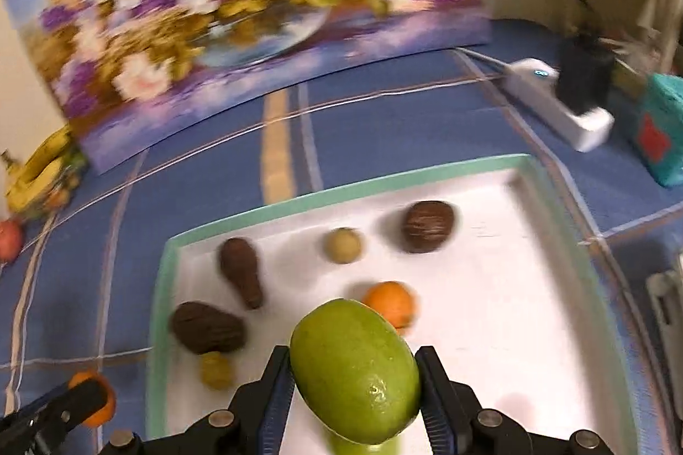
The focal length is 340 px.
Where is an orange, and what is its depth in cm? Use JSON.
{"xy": [394, 301], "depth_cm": 18.0}
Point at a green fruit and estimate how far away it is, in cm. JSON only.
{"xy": [353, 368], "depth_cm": 9.1}
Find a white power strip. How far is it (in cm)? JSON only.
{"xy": [529, 81], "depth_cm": 25.6}
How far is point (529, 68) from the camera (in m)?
0.26
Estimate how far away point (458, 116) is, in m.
0.28
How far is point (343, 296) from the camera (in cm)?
22.2
